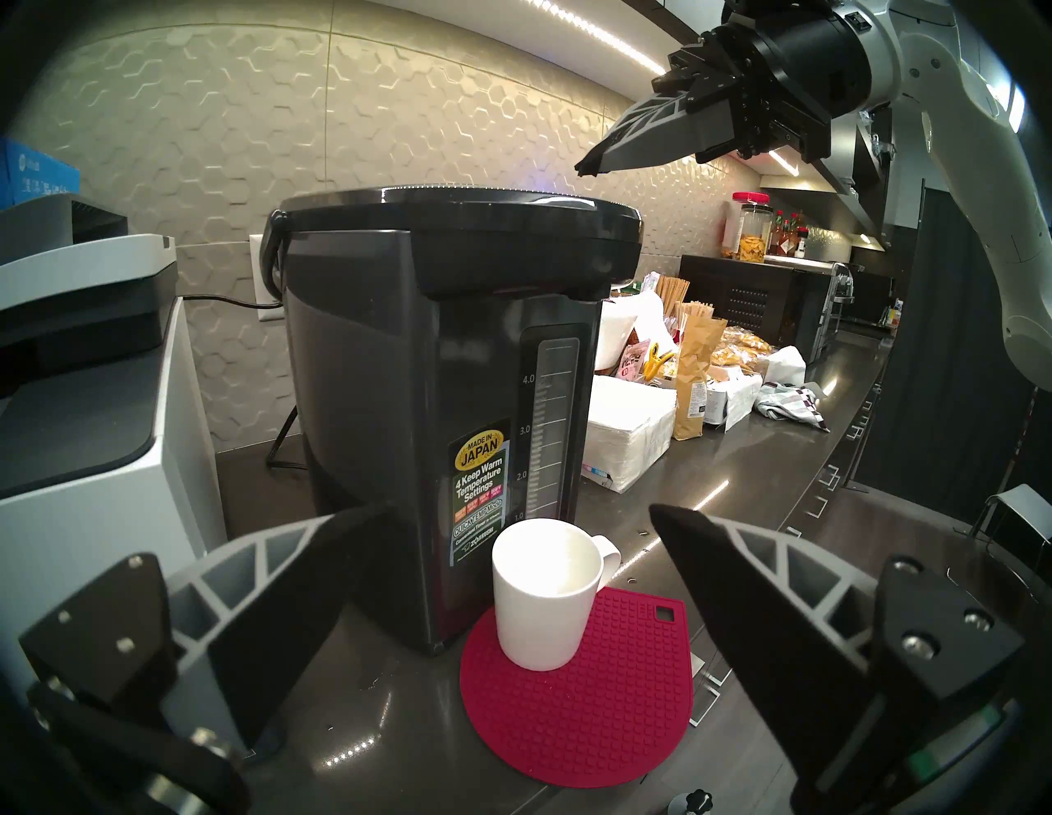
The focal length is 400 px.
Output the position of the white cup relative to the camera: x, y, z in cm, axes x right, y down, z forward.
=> (2.2, 13.0, 31.5)
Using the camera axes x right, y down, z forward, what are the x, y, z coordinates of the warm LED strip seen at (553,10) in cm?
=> (4.4, -58.2, 49.0)
